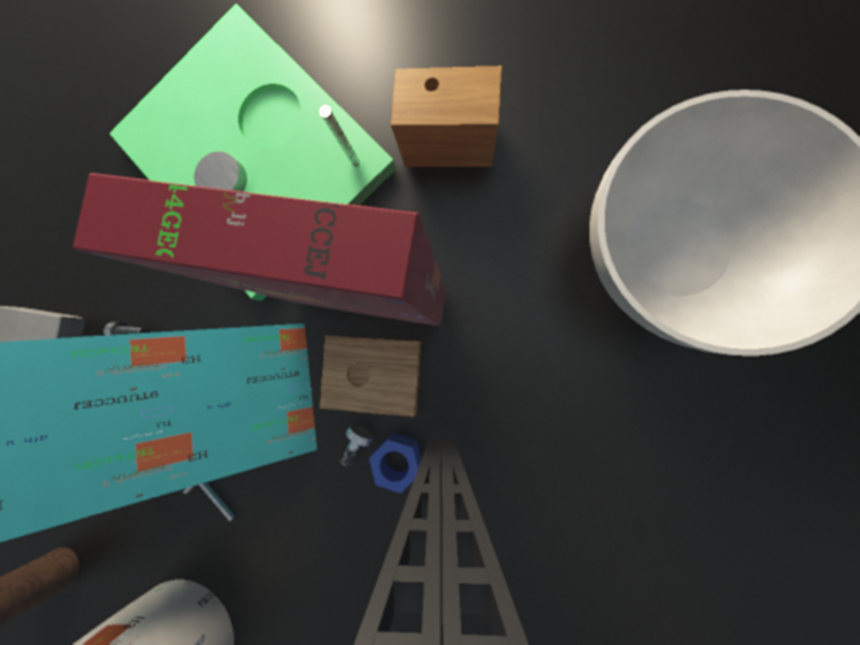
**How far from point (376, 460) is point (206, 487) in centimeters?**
~14 centimetres

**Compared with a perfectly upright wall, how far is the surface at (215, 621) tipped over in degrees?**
~6°

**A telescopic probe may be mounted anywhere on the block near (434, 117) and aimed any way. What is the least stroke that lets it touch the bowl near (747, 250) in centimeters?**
~7 centimetres

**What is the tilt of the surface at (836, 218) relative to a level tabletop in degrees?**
~71°

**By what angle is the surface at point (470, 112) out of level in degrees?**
~0°

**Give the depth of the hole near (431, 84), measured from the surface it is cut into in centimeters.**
~1 centimetre

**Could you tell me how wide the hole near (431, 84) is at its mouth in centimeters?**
~1 centimetre

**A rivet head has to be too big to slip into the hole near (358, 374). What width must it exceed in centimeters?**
~2 centimetres

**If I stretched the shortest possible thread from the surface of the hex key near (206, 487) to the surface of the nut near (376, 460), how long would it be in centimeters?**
~12 centimetres

